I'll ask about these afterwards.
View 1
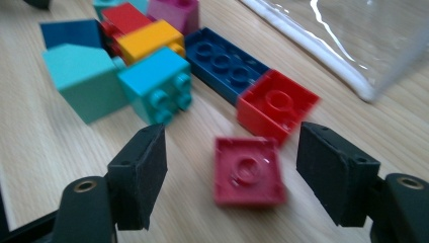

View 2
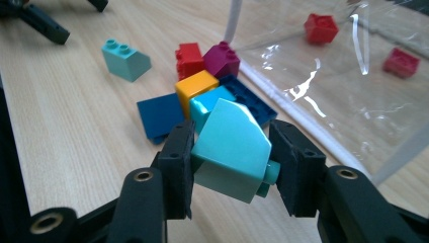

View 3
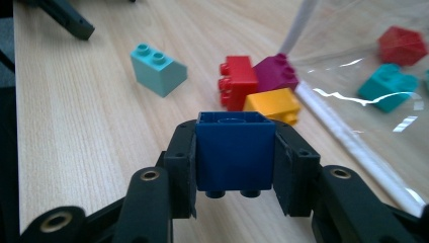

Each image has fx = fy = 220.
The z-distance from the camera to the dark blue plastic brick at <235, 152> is 85 mm.
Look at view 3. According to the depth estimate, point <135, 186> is 63 mm from the camera.
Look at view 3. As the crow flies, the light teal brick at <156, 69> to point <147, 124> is 41 mm.
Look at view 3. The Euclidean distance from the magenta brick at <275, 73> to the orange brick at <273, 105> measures 37 mm.
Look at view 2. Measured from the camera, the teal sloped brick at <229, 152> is 71 mm away.
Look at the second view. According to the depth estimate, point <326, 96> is 228 mm from the camera.
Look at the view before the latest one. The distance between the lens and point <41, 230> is 50 mm.
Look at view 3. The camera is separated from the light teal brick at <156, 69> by 160 mm.
